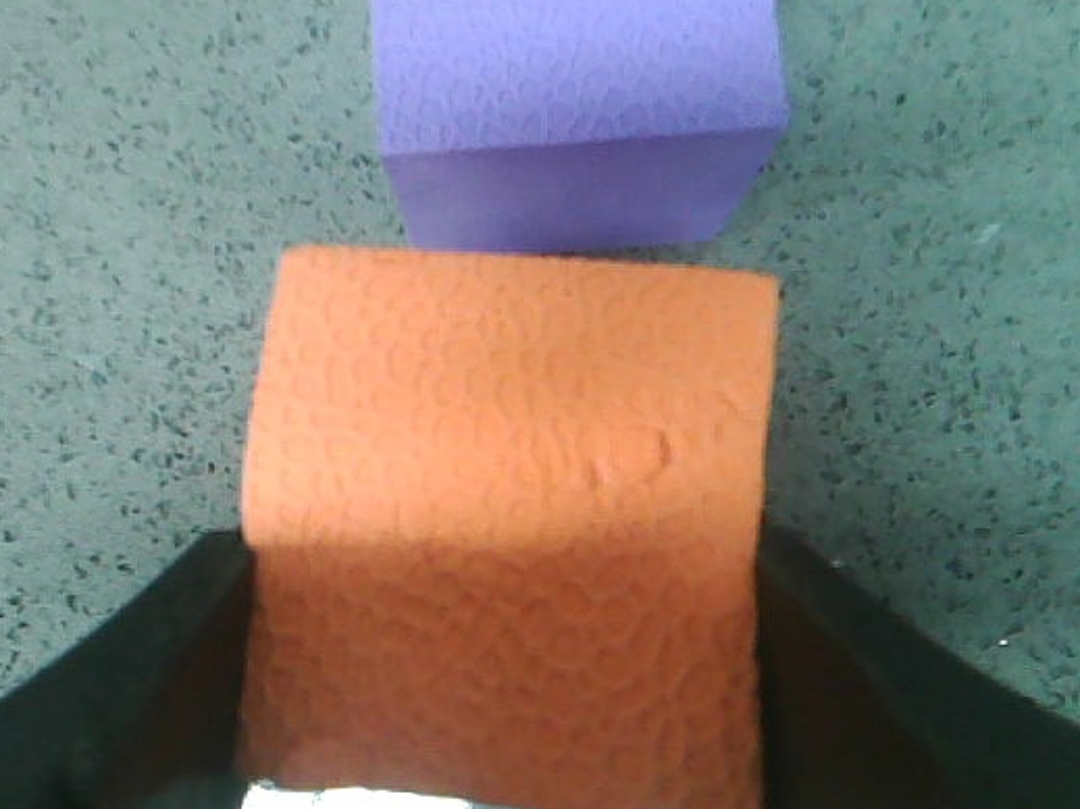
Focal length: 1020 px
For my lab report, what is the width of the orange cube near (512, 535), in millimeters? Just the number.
54

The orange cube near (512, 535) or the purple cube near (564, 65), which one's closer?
orange cube

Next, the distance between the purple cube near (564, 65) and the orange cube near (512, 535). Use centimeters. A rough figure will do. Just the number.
8

